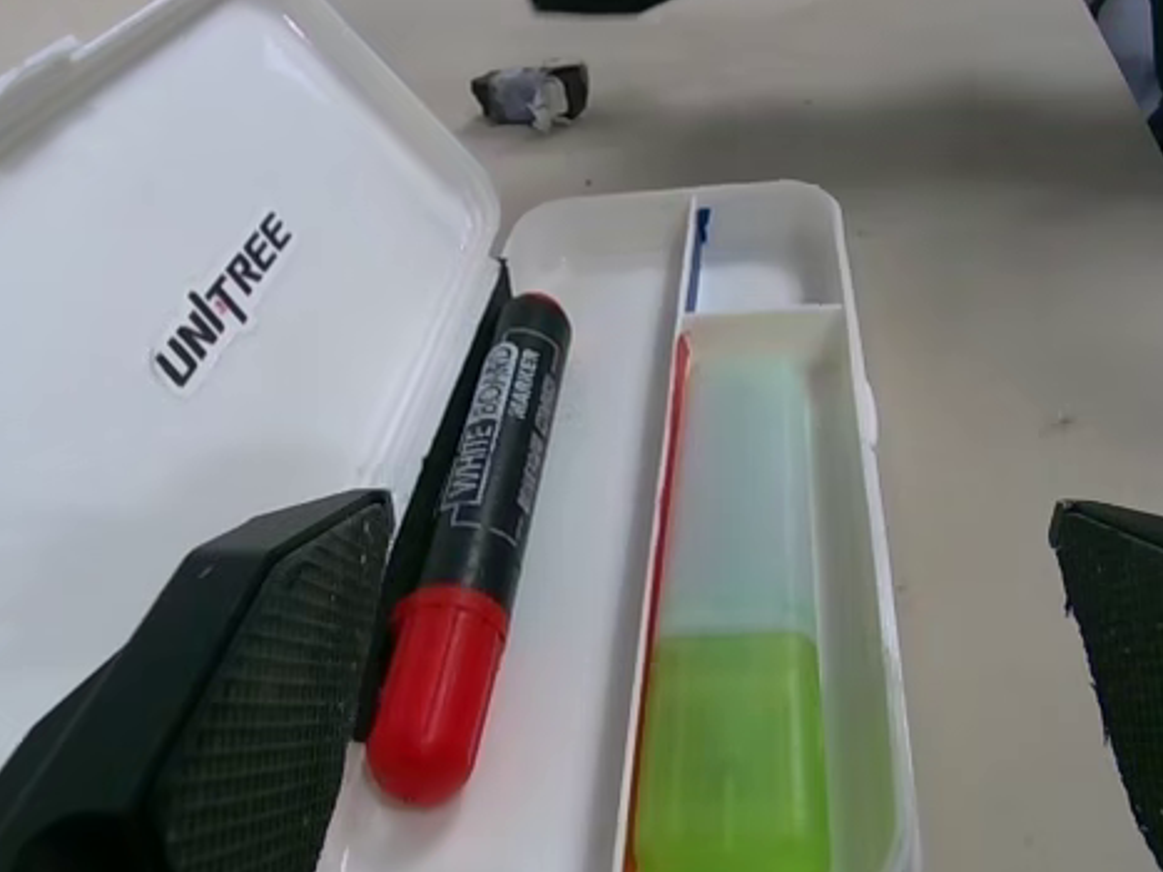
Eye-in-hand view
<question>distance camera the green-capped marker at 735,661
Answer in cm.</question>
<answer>Approximately 14.9 cm.</answer>
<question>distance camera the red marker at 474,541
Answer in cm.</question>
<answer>Approximately 16.4 cm.</answer>
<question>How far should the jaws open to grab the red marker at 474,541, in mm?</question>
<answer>Approximately 15 mm.</answer>
